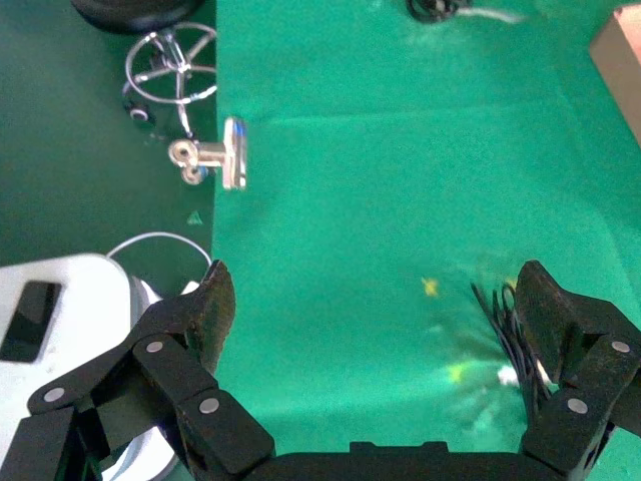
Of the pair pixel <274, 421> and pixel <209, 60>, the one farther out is pixel <209, 60>.
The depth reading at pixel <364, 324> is 0.331m.
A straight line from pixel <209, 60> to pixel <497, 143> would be 1.072m long.
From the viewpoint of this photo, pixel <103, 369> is 0.097m away.
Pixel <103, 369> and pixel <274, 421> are 0.232m apart.
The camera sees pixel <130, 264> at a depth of 1.152m.
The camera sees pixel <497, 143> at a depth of 0.390m.
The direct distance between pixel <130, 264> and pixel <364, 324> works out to 0.973m.
